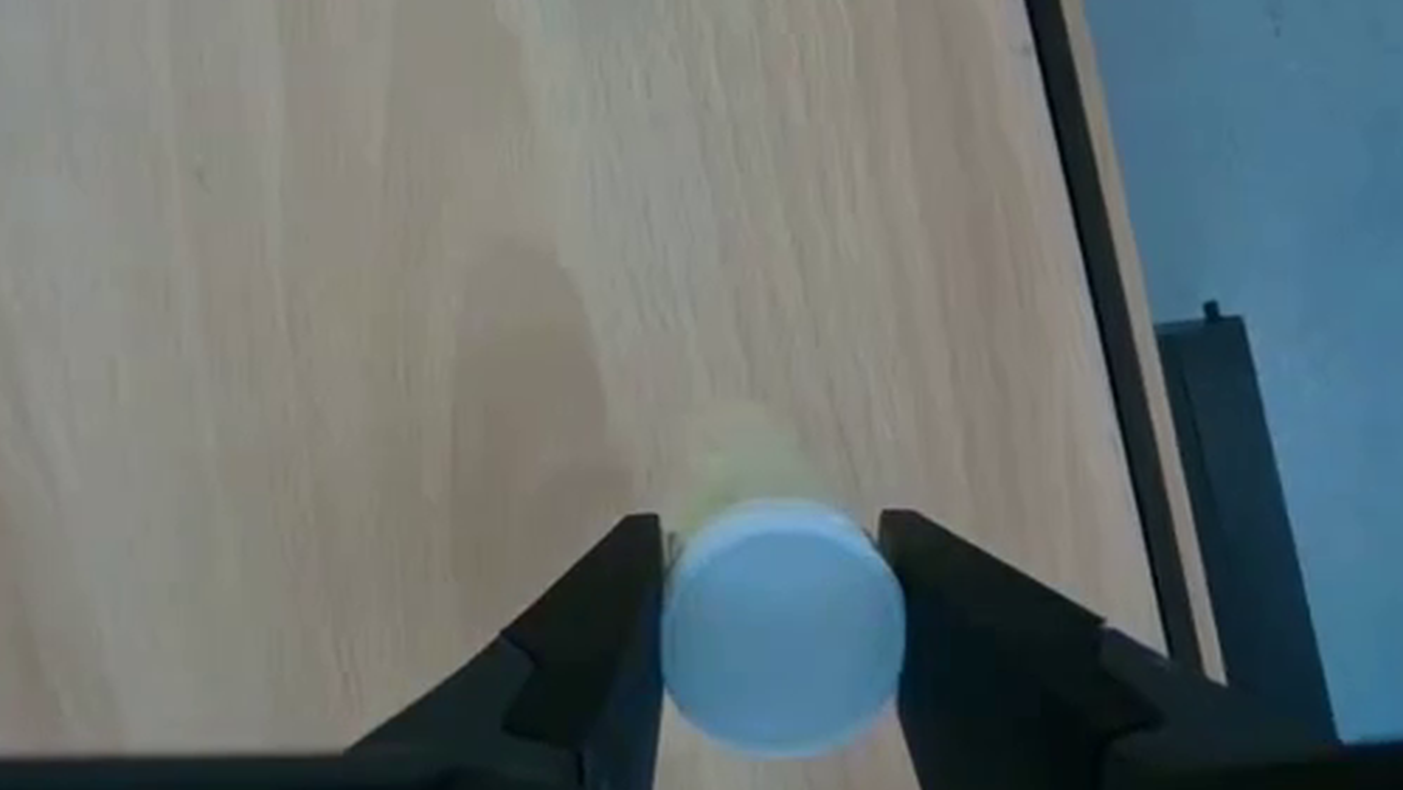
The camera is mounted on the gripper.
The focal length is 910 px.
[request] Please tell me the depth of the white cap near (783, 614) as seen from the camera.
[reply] 3.5 inches
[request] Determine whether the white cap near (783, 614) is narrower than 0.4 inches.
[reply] no
